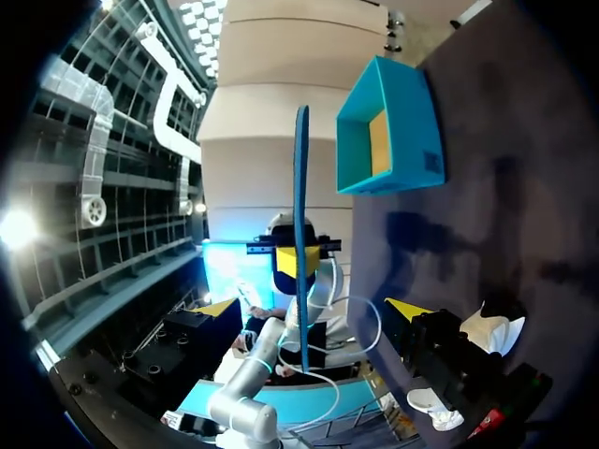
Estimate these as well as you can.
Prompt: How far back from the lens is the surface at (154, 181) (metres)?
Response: 4.074

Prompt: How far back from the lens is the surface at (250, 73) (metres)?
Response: 1.434

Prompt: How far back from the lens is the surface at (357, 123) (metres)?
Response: 0.661

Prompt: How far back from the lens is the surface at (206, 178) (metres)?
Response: 1.607

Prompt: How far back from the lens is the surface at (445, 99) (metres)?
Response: 0.281

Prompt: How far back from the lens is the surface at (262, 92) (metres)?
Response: 1.543

